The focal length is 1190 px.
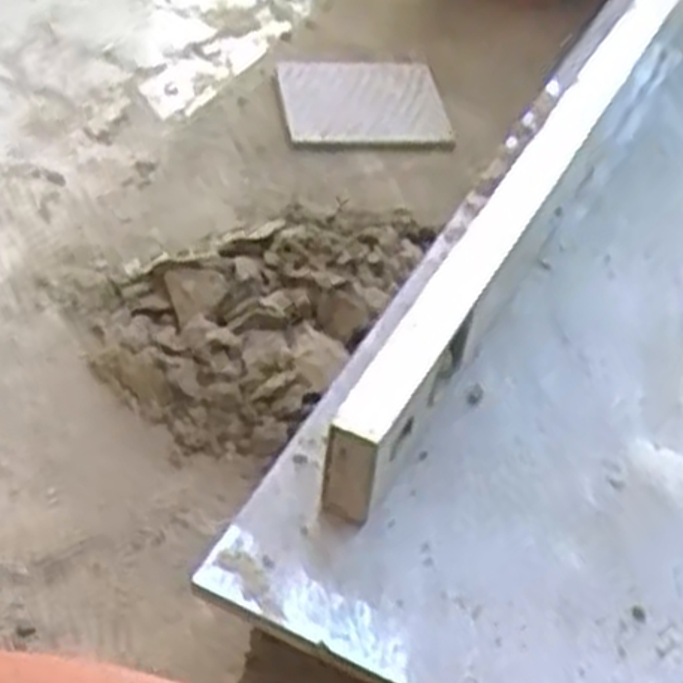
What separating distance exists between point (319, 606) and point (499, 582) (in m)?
0.072

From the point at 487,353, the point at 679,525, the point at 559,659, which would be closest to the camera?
the point at 559,659

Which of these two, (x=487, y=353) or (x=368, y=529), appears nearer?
(x=368, y=529)

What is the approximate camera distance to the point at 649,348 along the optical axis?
57.4cm

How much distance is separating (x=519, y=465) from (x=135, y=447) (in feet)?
1.116

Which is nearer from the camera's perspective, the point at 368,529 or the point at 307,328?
the point at 368,529

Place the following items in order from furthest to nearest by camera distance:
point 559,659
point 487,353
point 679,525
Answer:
point 487,353 → point 679,525 → point 559,659

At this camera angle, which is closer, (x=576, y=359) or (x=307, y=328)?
(x=576, y=359)

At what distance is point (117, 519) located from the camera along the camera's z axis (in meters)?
0.747

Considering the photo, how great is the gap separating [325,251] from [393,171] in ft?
0.632

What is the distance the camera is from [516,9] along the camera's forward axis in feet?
3.920

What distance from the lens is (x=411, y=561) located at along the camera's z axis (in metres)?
0.465

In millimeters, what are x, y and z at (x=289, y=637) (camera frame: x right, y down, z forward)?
(-20, 111, 444)

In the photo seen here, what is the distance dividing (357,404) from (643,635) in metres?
0.138

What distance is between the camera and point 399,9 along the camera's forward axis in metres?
1.192

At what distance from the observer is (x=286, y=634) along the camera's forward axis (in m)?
0.444

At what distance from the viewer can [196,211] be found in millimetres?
954

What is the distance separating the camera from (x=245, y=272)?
0.841 meters

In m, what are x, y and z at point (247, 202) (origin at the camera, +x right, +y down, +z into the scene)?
(-0.078, -0.114, 0.979)

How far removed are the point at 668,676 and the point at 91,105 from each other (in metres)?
1.055

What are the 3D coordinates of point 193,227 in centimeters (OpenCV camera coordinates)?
(-11.9, -9.1, 95.4)

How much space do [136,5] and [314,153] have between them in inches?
20.73

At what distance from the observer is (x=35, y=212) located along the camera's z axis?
117.4 cm
